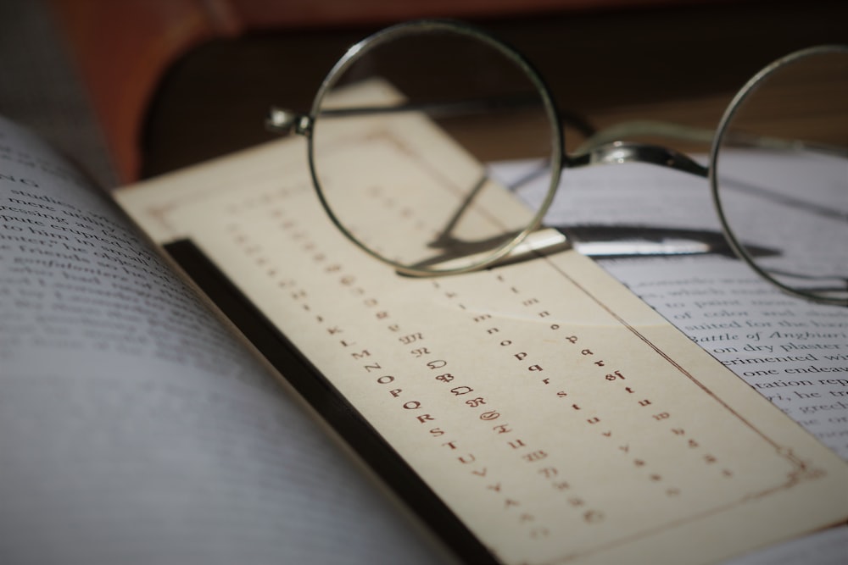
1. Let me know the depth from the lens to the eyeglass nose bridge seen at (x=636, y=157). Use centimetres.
18.4 cm
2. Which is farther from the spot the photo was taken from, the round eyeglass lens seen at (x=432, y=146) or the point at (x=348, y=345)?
the round eyeglass lens seen at (x=432, y=146)
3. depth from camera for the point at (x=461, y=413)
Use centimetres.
16.1 cm
